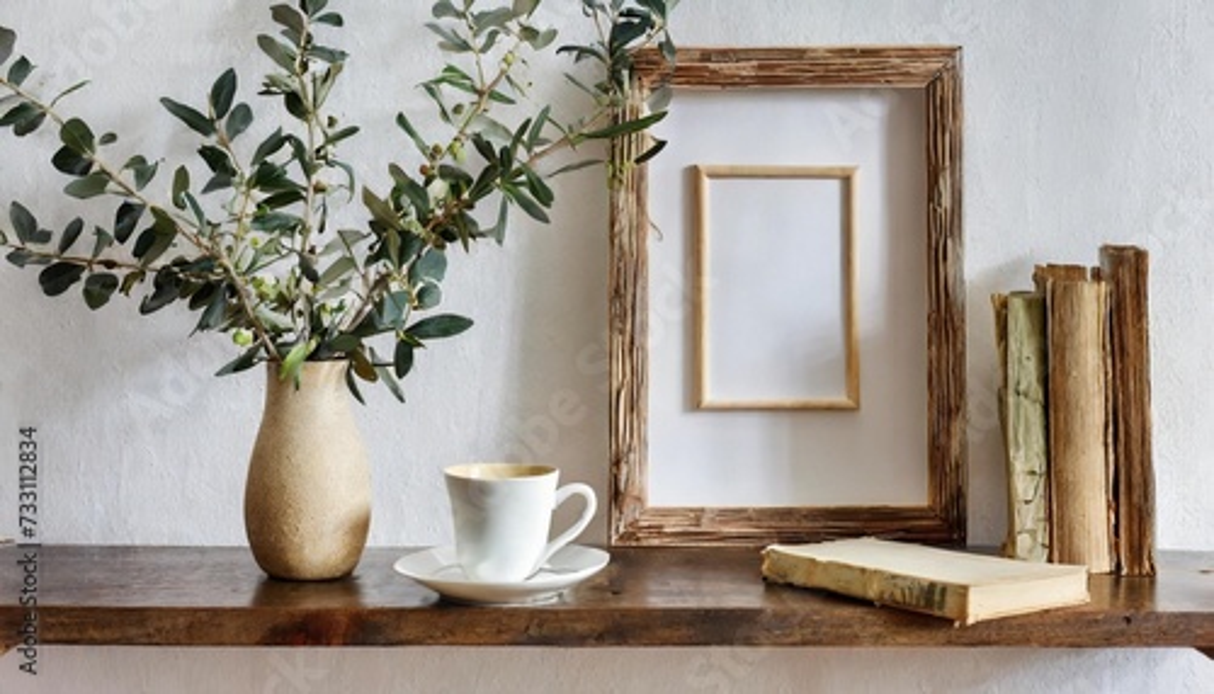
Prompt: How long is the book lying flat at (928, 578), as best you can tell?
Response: 0.21m

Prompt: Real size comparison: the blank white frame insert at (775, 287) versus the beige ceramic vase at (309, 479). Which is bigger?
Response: the blank white frame insert

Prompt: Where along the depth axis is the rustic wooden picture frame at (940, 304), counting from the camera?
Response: 1.37m

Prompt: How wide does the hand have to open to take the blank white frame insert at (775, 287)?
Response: 0.12m

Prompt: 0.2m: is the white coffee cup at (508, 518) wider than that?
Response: no

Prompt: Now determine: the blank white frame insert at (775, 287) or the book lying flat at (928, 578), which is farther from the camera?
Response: the blank white frame insert

